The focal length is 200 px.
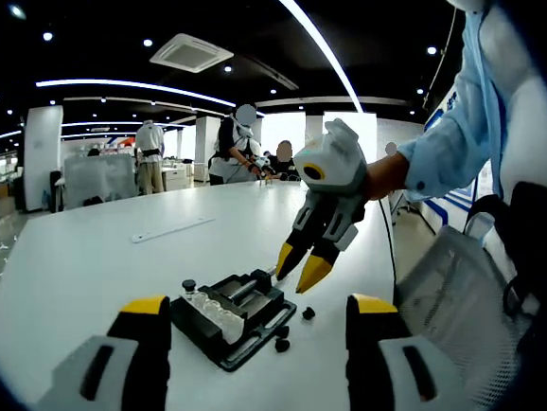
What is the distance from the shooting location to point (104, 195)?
0.827 metres

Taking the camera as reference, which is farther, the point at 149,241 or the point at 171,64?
the point at 171,64

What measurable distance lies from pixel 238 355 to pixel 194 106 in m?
6.149

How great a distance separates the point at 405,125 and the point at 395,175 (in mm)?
5435

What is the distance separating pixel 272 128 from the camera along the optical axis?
6.072 metres

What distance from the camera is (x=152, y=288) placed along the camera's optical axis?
0.917 feet

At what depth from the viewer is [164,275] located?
0.324 m

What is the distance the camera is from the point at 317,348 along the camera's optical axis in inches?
7.97

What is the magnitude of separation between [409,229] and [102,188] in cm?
378.7

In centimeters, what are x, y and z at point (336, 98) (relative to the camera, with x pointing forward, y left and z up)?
(422.6, -157.1, 263.5)

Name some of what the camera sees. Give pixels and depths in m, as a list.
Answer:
- vise (267, 312): 0.249 m

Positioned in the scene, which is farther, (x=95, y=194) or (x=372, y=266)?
(x=95, y=194)

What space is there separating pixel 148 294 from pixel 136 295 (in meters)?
0.021

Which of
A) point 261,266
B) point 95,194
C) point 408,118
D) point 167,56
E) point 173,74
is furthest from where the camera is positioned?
point 408,118

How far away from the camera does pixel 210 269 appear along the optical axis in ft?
1.215

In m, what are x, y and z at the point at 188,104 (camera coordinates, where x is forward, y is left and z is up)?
(4.845, 2.403, 2.922)

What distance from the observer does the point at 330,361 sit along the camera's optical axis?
0.180 metres

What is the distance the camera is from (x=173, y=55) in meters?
1.952
